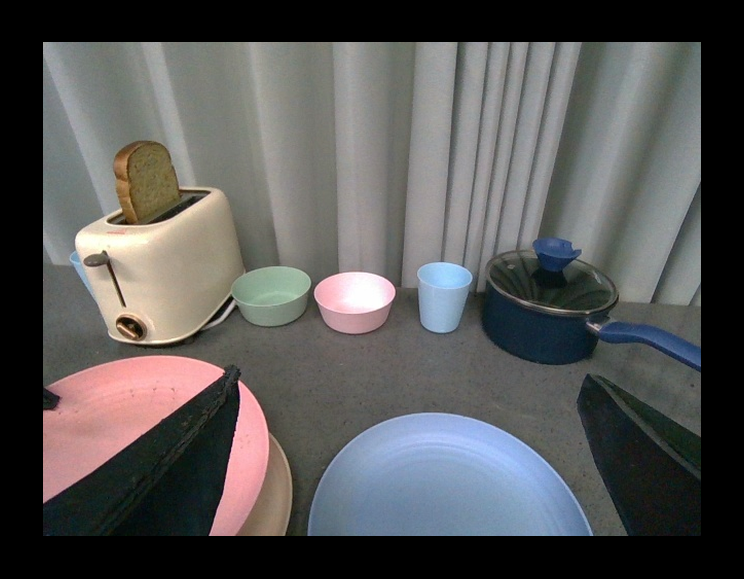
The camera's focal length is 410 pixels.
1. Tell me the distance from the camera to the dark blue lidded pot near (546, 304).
493 mm
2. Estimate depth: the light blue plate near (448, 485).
377 mm
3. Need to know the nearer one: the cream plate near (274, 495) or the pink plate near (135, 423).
The cream plate
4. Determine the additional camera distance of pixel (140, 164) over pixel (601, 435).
440 mm
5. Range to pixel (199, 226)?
559 mm
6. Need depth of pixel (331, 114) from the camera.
588 mm
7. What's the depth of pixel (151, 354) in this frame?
541 mm
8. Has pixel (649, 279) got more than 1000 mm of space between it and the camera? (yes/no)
No
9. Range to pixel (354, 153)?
576 mm
